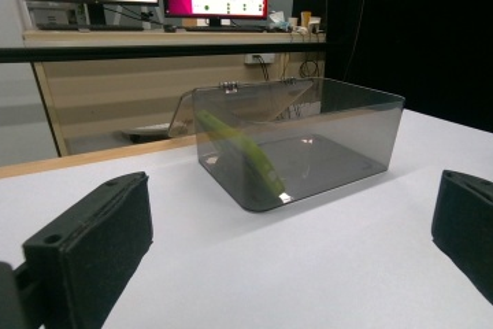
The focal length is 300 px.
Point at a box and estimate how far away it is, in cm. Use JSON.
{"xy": [296, 135], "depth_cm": 28.9}
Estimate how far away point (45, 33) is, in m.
1.113
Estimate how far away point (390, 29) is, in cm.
148.0
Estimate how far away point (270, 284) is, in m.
0.227
